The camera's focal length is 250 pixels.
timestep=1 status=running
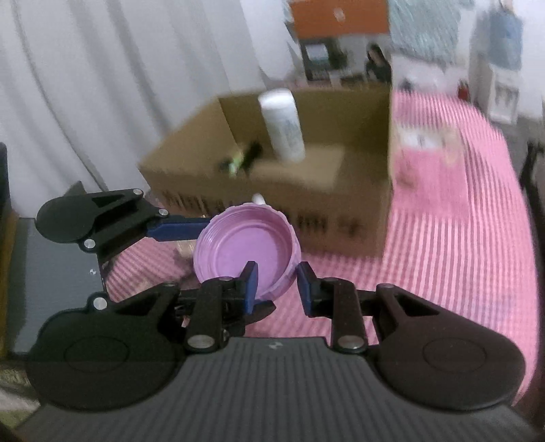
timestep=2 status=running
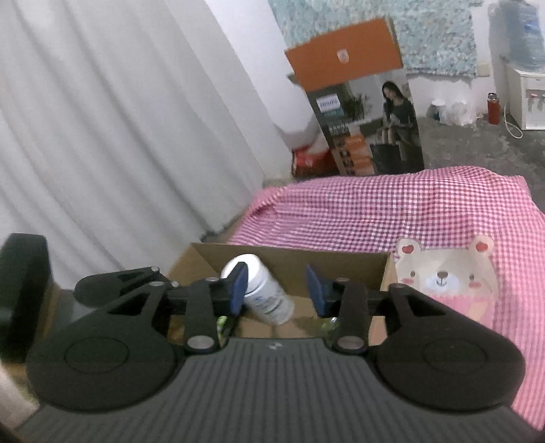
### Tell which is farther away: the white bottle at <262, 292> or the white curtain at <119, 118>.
the white curtain

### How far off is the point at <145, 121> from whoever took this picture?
~1109 mm

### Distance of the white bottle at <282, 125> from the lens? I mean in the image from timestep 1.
~371 mm

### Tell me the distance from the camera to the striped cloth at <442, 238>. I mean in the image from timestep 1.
~288 mm

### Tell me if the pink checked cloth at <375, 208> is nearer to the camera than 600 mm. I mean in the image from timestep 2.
yes

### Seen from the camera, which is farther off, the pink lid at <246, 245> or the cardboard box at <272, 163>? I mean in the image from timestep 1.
the cardboard box

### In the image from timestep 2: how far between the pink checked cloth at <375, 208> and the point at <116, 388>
~472 mm

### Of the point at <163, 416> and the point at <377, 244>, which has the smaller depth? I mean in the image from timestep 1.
the point at <163, 416>

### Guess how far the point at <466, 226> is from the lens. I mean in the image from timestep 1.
~290 mm

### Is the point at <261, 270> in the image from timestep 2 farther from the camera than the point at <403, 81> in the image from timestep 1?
no

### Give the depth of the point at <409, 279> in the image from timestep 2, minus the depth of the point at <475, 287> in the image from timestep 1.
100 mm

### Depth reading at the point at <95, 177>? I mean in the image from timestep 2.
~957 mm

